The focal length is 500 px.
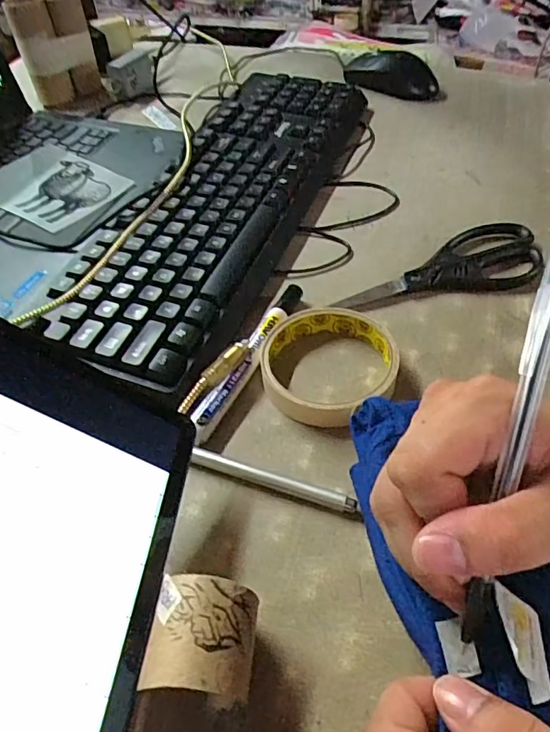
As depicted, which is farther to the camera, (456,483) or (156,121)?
(156,121)

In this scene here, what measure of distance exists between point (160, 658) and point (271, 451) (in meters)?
0.128

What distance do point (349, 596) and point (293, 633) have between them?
3.1cm

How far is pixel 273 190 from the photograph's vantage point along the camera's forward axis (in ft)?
1.395

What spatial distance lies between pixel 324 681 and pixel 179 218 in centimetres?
32.7

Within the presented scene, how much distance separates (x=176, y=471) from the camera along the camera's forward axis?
0.238 m

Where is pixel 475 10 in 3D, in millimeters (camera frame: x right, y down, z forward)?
(776, -1374, 1944)

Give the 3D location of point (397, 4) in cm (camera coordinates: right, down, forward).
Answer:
(56.3, -166.6, 231.7)

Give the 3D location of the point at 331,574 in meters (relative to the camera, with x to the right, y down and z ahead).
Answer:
(0.027, 0.100, 0.242)

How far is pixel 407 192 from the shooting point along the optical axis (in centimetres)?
46.8

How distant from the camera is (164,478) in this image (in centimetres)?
23.3

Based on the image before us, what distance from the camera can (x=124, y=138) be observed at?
0.539 m

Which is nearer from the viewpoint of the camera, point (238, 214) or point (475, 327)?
point (475, 327)

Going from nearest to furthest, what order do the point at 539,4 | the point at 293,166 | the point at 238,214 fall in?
the point at 238,214, the point at 293,166, the point at 539,4

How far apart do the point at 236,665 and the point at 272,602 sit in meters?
0.051

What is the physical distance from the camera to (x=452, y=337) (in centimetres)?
34.2

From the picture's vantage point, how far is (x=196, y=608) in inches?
7.56

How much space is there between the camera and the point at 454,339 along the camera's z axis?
0.340m

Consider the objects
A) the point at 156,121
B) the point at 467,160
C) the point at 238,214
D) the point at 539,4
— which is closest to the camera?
the point at 238,214

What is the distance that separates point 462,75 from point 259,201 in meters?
0.417

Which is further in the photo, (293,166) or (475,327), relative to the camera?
(293,166)

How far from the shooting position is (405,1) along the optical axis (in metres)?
2.345

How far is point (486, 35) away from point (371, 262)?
2037mm
